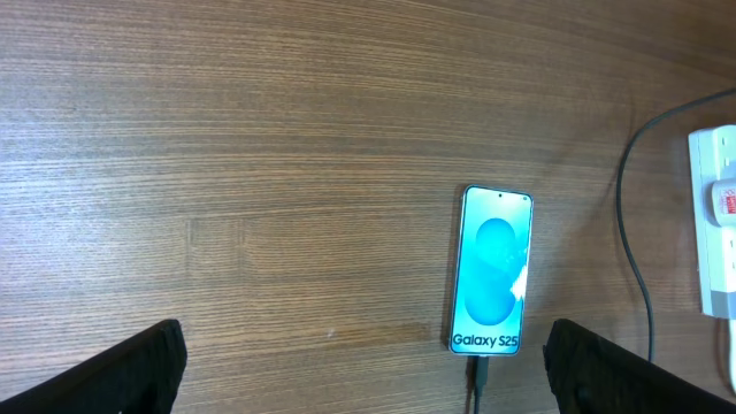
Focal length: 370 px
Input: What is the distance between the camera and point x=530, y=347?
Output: Its depth is about 34.7 centimetres.
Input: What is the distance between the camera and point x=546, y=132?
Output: Its depth is about 35.9 centimetres.
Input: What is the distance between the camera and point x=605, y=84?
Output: Its depth is about 38.1 centimetres.
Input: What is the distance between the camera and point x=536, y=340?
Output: Its depth is about 34.9 centimetres.
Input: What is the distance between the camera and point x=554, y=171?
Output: Its depth is about 36.1 centimetres.
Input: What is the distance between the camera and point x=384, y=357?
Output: Its depth is about 30.8 centimetres.
